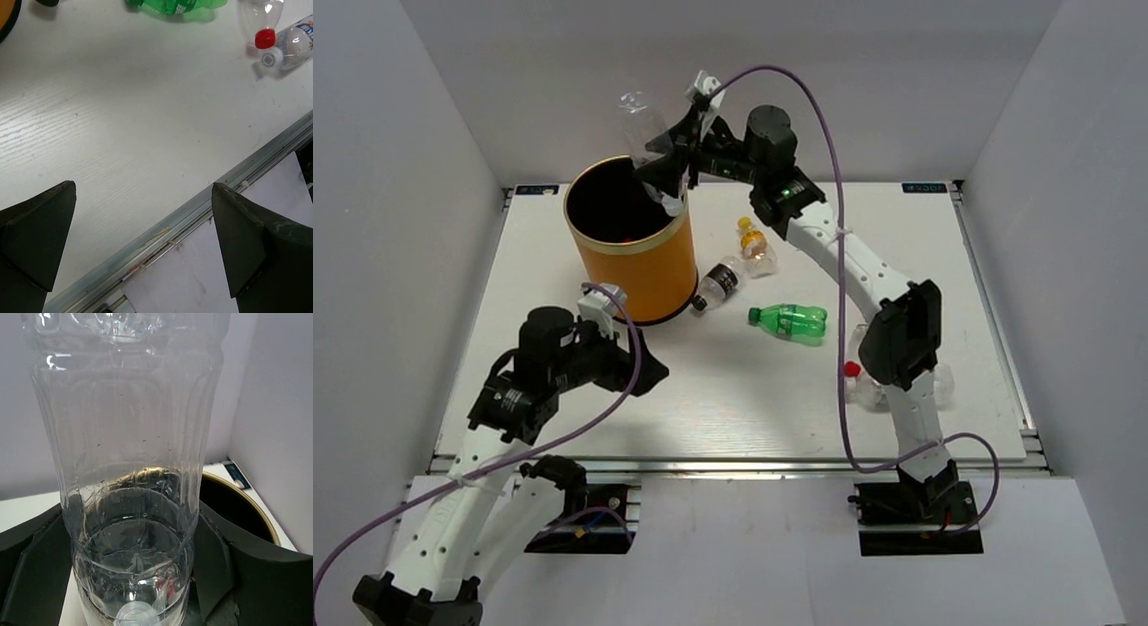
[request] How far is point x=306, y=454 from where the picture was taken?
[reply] 491 mm.
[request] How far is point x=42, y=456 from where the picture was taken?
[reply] 639 mm.
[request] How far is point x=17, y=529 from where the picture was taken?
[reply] 91 mm.
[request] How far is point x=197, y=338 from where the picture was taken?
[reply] 519 mm.
